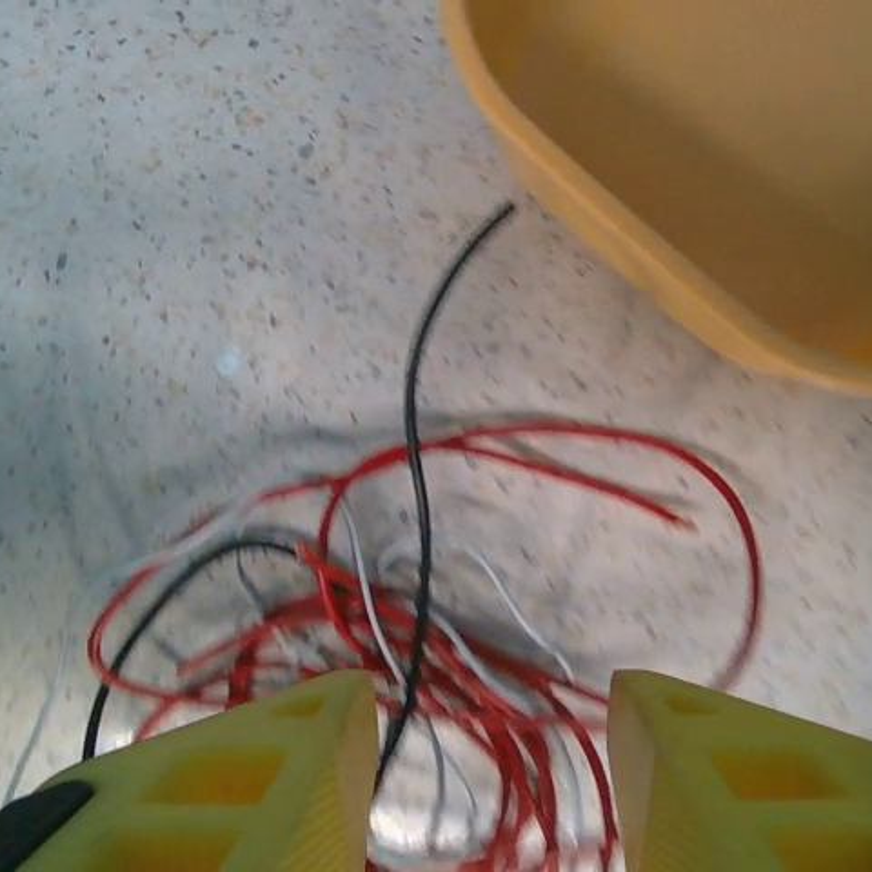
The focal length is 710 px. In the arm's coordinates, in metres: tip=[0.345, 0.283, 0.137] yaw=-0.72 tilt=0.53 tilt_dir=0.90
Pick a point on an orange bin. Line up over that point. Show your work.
Orange bin: at (825, 180)
Going straight down, the gripper lands at: (504, 585)
Offset right in the image ≈ 0.098 m
Offset up in the image ≈ 0.119 m
Image right, in the arm's axes = (cos(yaw), sin(yaw)) = (cos(-0.72), sin(-0.72)) = (0.752, -0.659)
Image up, in the arm's axes = (-sin(yaw), cos(yaw)) = (0.659, 0.752)
Move = offset right * image right + offset up * image up = 0.098 * (0.752, -0.659) + 0.119 * (0.659, 0.752) = (0.152, 0.025) m
Target = tip + move = (0.345, 0.283) + (0.152, 0.025) = (0.497, 0.308) m
Length of the move = sqrt(0.152^2 + 0.025^2) = 0.154 m
Lined up before the move (within 0.02 m)? 0.154 >= 0.02, so no
